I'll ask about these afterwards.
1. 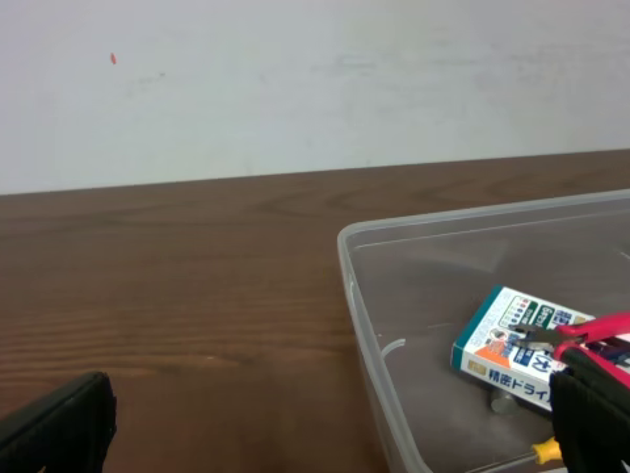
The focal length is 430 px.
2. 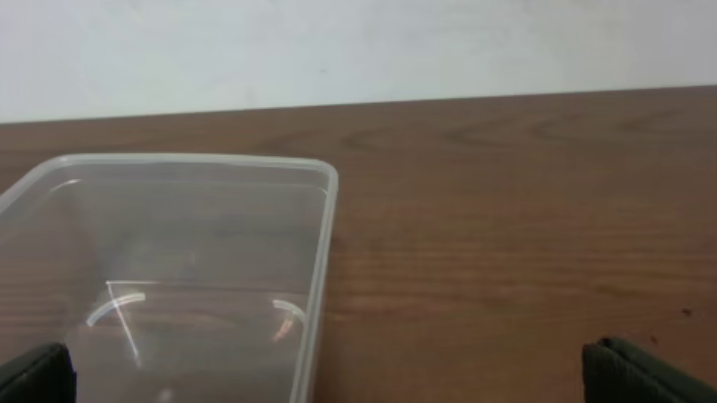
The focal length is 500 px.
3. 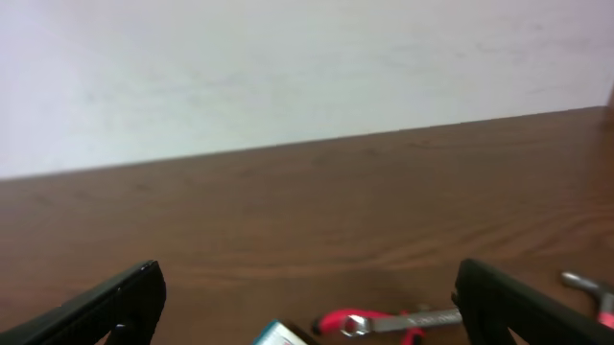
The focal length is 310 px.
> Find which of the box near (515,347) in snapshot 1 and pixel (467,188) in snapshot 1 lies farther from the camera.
That's pixel (467,188) in snapshot 1.
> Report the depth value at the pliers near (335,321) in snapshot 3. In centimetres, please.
Around 26.5 cm.
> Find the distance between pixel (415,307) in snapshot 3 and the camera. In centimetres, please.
27.7 cm.
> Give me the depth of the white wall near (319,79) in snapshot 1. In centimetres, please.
About 56.4 cm.
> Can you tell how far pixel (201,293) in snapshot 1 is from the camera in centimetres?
I'd estimate 40.4 cm.
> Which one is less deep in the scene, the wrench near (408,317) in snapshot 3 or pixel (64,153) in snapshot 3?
The wrench near (408,317) in snapshot 3, by the look of it.
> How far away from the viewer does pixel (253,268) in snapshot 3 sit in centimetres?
34.4 cm, roughly.
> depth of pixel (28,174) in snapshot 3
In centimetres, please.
About 67.1 cm.
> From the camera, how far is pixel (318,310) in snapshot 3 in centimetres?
About 28.7 cm.
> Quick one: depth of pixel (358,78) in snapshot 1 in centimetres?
Roughly 56.4 cm from the viewpoint.
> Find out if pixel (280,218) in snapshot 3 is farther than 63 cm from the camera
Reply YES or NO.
NO
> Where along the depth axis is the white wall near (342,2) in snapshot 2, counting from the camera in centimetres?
55.7 cm from the camera.
